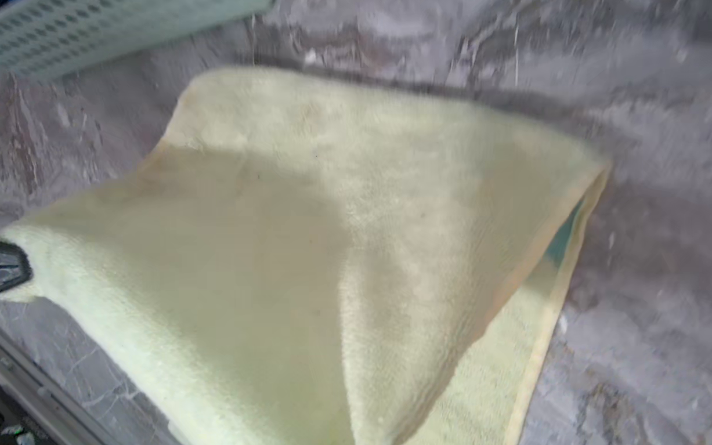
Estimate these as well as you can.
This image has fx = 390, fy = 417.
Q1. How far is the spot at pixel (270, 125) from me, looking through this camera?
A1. Roughly 25 cm.

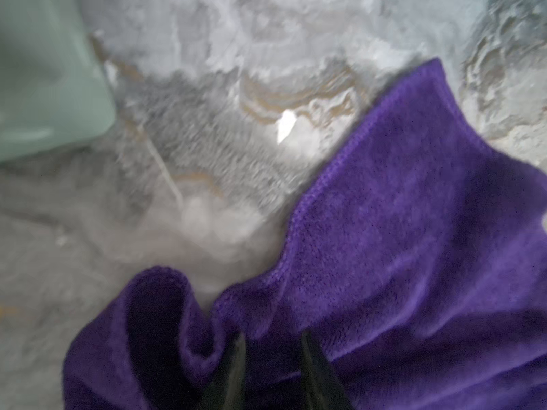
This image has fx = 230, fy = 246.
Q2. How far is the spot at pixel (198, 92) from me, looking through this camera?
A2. Roughly 8 cm.

